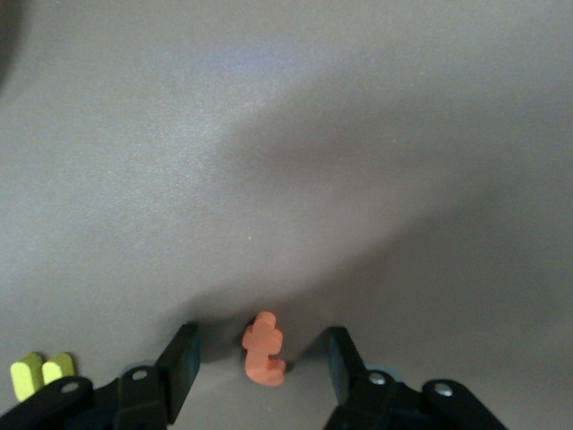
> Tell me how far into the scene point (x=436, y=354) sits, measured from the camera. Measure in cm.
Approximately 14.9 cm.
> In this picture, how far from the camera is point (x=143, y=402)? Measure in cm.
10.0 cm or so.
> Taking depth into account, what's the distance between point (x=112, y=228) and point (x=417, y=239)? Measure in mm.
They're about 129 mm apart.
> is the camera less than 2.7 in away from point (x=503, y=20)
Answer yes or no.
no
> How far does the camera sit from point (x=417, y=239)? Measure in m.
0.141 m.
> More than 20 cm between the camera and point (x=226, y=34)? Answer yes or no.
no
